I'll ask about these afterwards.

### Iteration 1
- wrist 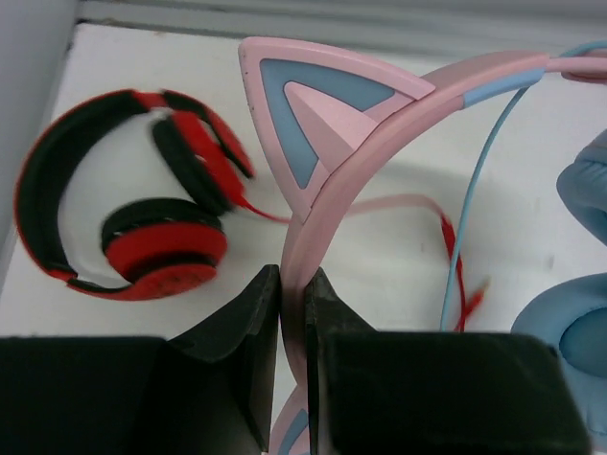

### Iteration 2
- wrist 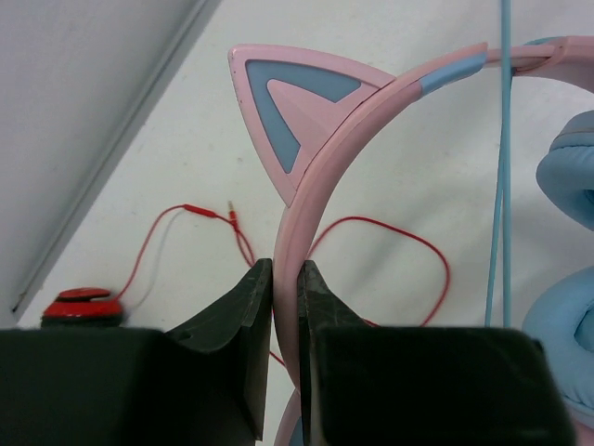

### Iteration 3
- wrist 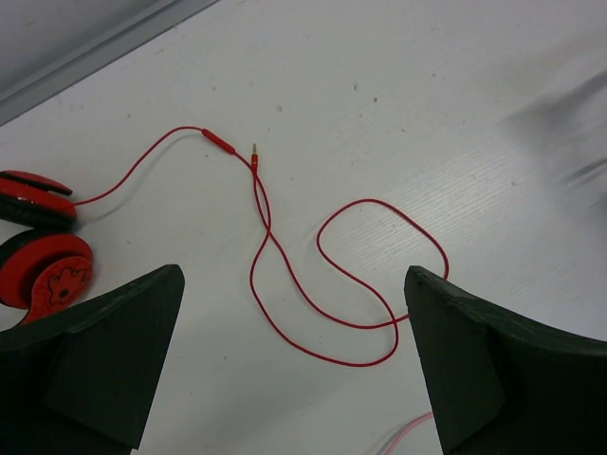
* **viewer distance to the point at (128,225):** 41.6 centimetres.
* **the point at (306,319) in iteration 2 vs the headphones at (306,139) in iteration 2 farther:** The headphones at (306,139) in iteration 2.
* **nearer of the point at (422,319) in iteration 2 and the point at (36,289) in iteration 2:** The point at (422,319) in iteration 2.
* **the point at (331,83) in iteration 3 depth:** 41.8 centimetres.
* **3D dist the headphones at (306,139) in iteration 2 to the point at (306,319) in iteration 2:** 6.5 centimetres.
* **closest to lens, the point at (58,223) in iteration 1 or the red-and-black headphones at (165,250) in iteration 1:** The red-and-black headphones at (165,250) in iteration 1.
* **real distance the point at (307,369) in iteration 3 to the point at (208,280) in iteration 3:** 14.0 centimetres.
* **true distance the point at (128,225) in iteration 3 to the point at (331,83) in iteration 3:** 28.0 centimetres.
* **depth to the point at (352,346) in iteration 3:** 38.0 centimetres.
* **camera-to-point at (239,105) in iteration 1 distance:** 34.5 centimetres.
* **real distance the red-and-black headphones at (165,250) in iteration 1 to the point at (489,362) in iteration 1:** 24.4 centimetres.
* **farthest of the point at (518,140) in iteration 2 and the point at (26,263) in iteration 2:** The point at (26,263) in iteration 2.
